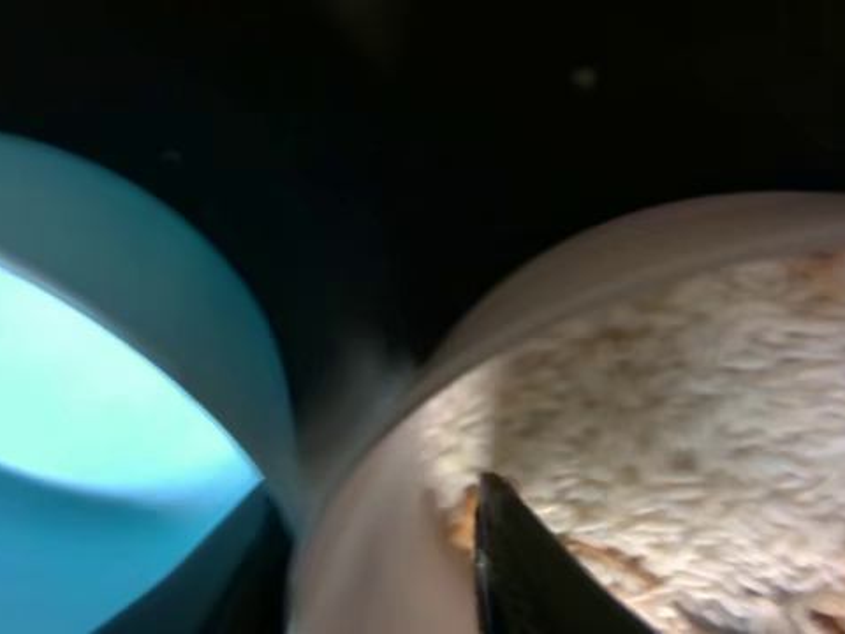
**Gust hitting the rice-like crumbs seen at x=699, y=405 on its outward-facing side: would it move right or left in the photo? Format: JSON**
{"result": "left"}

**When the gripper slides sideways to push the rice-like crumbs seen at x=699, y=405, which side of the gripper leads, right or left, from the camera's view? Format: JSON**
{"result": "right"}

